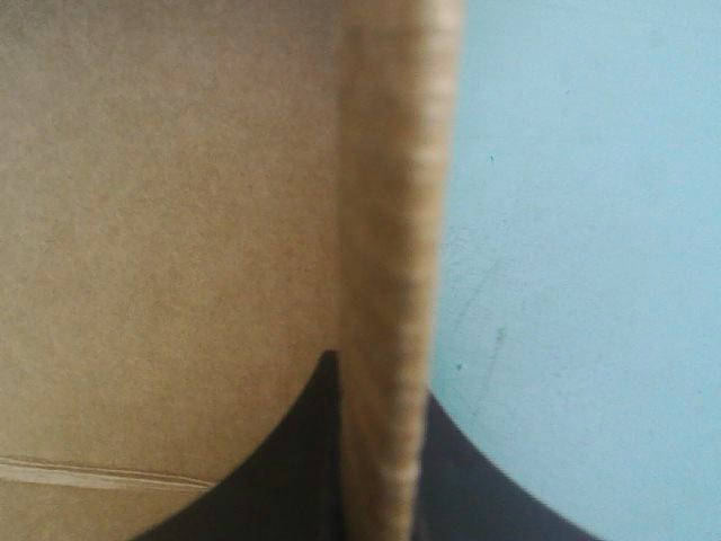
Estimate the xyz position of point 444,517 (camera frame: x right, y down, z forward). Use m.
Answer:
(0.010, 0.031, 0.064)

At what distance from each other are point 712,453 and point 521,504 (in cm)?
38.1

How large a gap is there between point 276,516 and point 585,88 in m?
0.48

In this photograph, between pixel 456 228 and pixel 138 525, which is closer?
pixel 138 525

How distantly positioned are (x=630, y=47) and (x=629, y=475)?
1.124ft

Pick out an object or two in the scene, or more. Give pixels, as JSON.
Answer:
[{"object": "cover", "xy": [391, 248]}]

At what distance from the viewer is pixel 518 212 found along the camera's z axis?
440 millimetres

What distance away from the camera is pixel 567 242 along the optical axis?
1.400 ft

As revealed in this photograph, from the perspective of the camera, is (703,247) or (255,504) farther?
(703,247)

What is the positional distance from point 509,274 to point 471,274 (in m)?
0.03

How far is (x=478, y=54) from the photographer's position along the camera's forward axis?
1.620 feet

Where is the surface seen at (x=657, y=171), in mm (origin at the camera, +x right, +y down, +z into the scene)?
(233, -57, 439)

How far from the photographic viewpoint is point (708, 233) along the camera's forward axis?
418mm

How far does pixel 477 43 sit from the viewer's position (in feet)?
1.63

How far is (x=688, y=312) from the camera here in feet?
1.31

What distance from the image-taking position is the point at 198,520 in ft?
0.21

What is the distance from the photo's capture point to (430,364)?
1.300 feet

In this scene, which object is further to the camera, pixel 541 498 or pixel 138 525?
pixel 541 498
